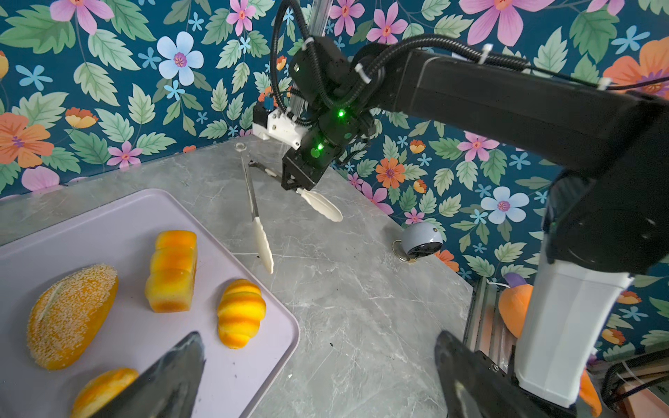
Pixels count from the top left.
If this photo were printed as a transparency, would the orange bread at (70, 309) appear on the right or left when viewed face-up? left
Suppose you stand behind the camera facing the same way. Which shoulder, right or left, is the lilac tray at (110, 235) farther from? right
